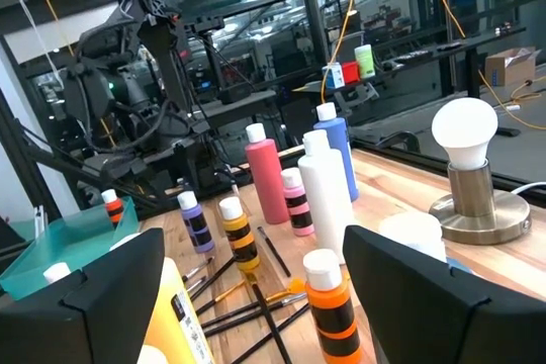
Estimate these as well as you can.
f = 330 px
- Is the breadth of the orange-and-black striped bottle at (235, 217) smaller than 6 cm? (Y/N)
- Y.
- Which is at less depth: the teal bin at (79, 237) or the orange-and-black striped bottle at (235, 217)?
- The orange-and-black striped bottle.
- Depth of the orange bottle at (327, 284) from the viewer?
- 24.7 cm.
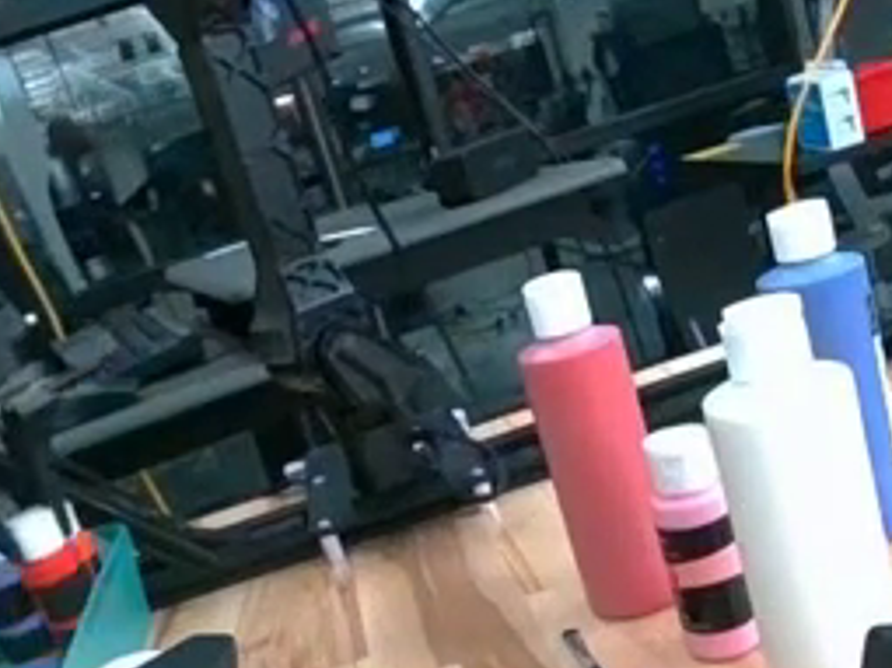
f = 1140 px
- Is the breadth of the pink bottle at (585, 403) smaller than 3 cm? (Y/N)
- N.
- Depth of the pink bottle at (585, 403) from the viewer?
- 51.7 cm.
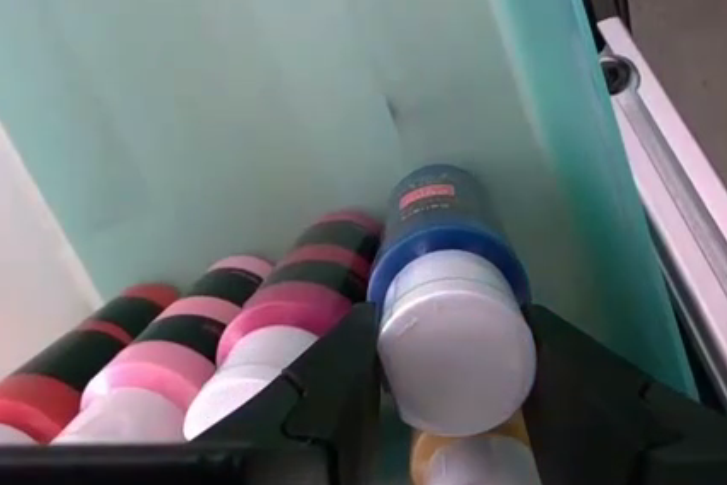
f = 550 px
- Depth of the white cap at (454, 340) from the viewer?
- 8.7 cm.
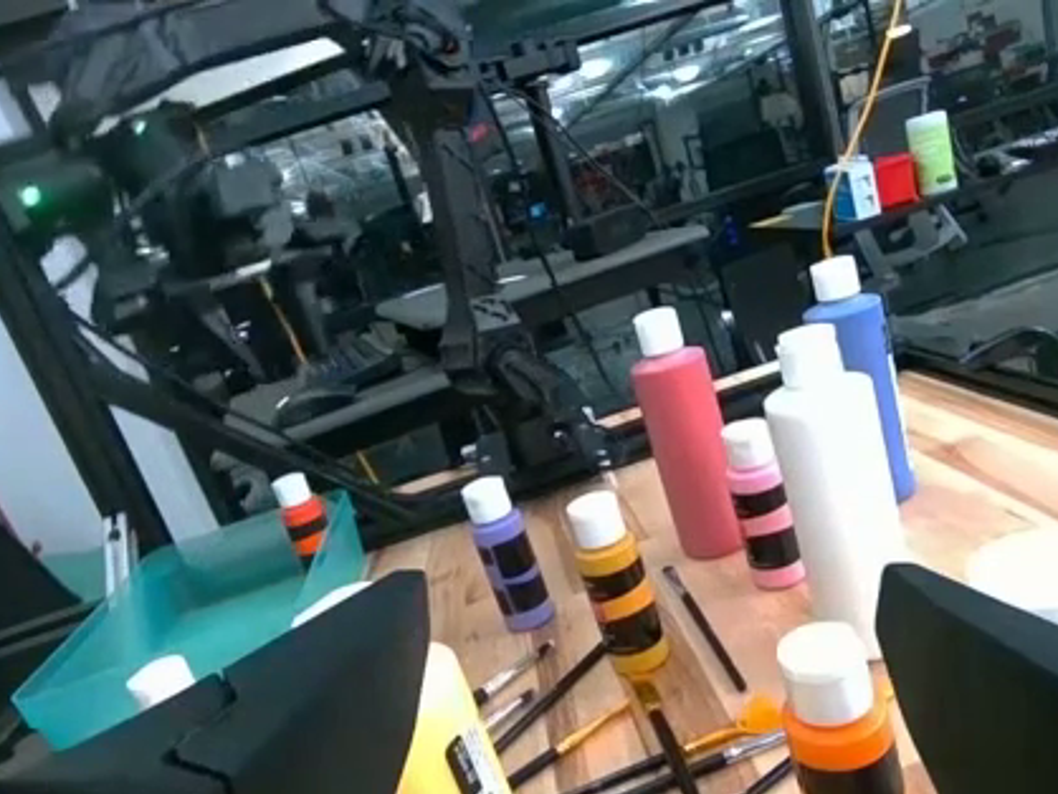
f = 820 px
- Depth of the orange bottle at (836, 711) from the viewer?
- 24.7 cm.
